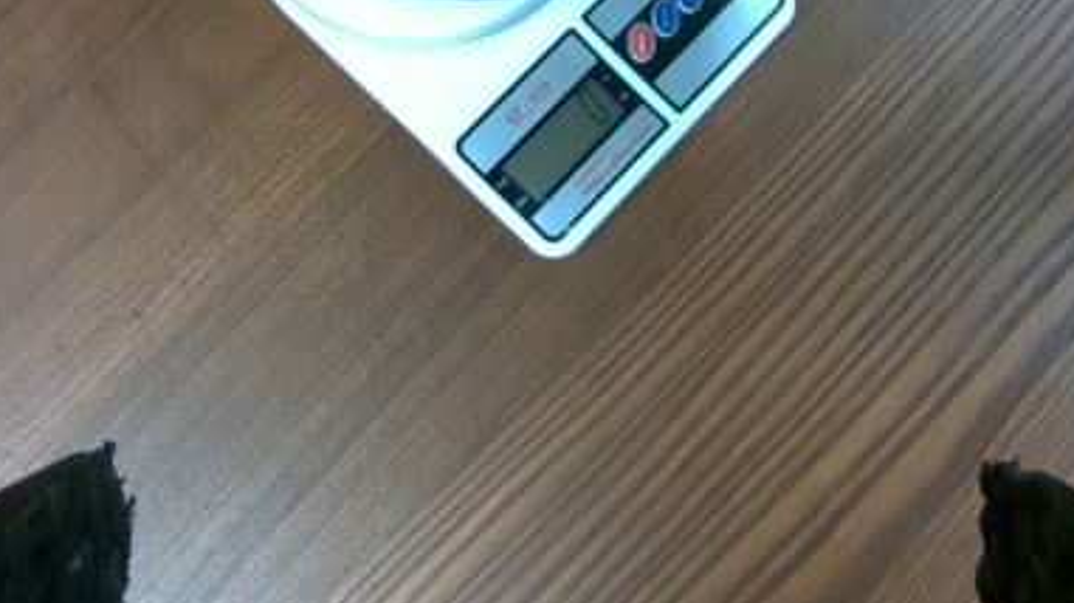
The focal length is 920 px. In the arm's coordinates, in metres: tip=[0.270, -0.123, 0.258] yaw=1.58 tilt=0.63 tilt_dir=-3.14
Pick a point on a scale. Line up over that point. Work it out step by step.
Scale: pixel (553, 80)
Spot straight below the gripper: (562, 390)
Gap right in the image ≈ -0.005 m
Gap up in the image ≈ 0.120 m
Image right, in the arm's axes = (cos(yaw), sin(yaw)) = (cos(1.58), sin(1.58)) = (-0.009, 1.000)
Image up, in the arm's axes = (-sin(yaw), cos(yaw)) = (-1.000, -0.009)
Move = gap right × image right + gap up × image up = -0.005 × (-0.009, 1.000) + 0.120 × (-1.000, -0.009) = (-0.120, -0.006) m
Goal = tip + move = (0.270, -0.123) + (-0.120, -0.006) = (0.150, -0.129) m
Length of the move = √((-0.120)² + (-0.006)²) = 0.120 m
Lined up before moving (within 0.02 m)? 0.120 ≥ 0.02, so no
